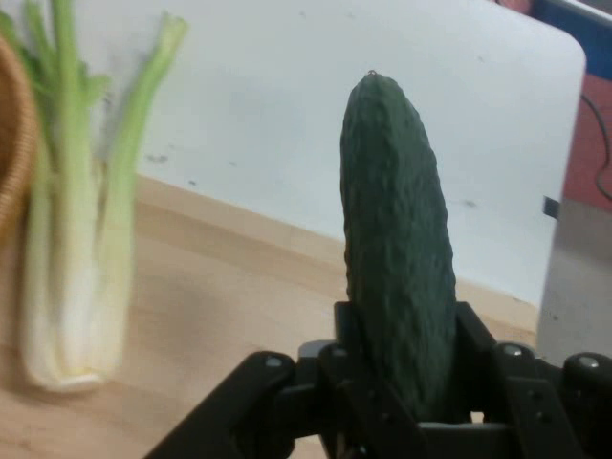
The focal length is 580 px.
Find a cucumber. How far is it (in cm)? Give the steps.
Position in the image: (398, 253)
Edge pixels: (345, 251), (449, 244)
Span in the image = √((449 - 345)² + (251 - 244)²) = 104 px
Real span ≈ 3.0 cm
Depth = focal length · real span / span in the image = 580 · 3.0 / 104 = 16.7 cm
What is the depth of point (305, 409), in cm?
13.2
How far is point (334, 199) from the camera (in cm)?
44.0
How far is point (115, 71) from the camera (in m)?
0.451
